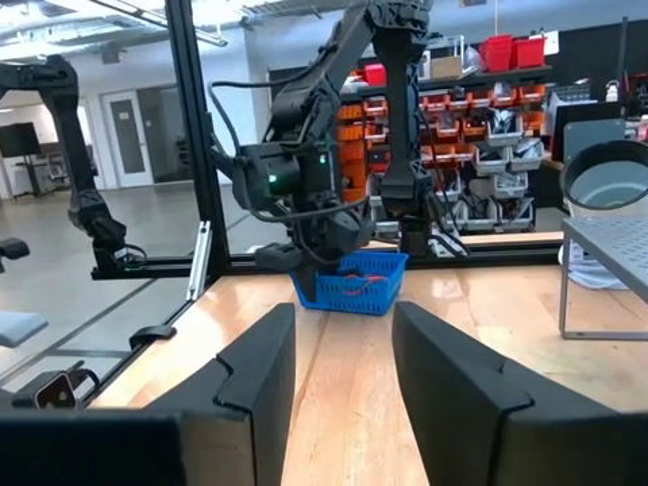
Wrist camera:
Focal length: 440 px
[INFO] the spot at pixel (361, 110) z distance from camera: 246.8 centimetres.
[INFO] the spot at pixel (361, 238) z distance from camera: 55.5 centimetres.
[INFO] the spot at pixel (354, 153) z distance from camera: 258.8 centimetres.
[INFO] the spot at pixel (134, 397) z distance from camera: 45.8 centimetres.
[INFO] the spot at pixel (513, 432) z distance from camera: 5.7 centimetres.
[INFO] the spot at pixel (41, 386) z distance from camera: 39.6 centimetres.
